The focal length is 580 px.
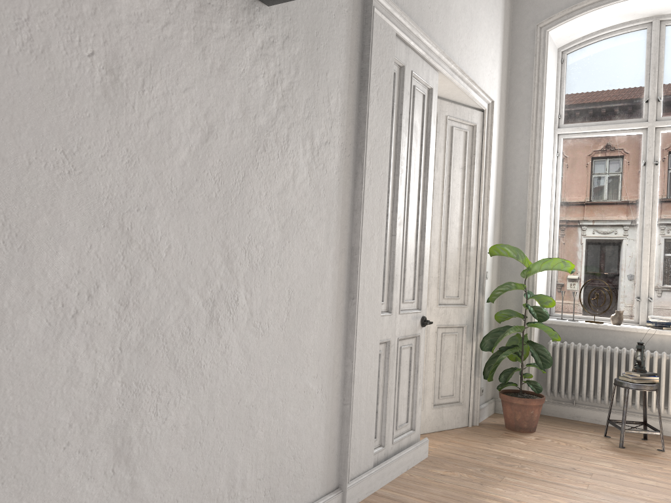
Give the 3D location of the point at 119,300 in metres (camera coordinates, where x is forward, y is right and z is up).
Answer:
(1.91, -0.71, -0.14)

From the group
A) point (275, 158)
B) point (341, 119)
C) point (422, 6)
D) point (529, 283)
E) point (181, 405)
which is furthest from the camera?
point (529, 283)

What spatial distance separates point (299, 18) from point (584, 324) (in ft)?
13.7

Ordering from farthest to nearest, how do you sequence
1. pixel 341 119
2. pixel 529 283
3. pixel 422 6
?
pixel 529 283, pixel 422 6, pixel 341 119

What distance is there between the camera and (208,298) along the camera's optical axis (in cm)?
226

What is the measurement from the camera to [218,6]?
2.25m

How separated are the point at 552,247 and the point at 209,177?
461cm

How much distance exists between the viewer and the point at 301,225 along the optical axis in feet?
9.16

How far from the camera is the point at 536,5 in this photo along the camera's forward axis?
5701 millimetres

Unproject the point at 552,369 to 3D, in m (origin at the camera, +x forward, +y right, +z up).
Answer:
(5.65, 2.11, -1.09)

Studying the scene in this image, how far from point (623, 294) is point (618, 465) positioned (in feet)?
6.42

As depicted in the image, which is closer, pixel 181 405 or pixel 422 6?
pixel 181 405

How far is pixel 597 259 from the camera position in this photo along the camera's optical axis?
228 inches

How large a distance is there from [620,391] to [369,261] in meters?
3.25

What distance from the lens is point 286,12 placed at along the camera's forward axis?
262 cm

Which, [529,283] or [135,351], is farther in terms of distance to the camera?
[529,283]

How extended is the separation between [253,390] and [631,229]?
15.0 ft

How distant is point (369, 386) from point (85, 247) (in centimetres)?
209

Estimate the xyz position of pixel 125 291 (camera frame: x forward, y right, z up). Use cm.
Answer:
(193, -70, -11)

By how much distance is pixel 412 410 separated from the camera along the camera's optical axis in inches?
163

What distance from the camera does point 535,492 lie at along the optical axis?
3.63m

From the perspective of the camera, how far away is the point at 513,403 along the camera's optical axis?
198 inches
